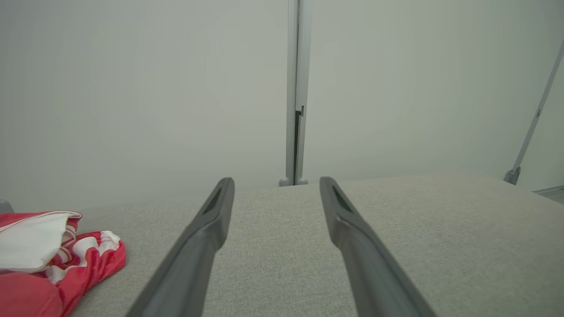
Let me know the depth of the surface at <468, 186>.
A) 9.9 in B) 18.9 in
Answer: B
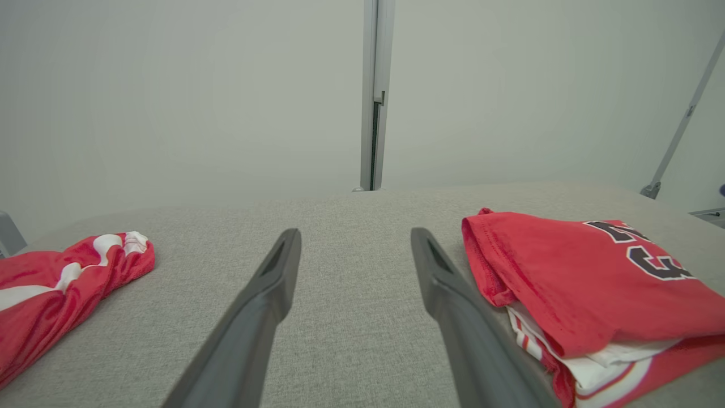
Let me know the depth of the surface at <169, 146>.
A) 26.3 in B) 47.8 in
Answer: A
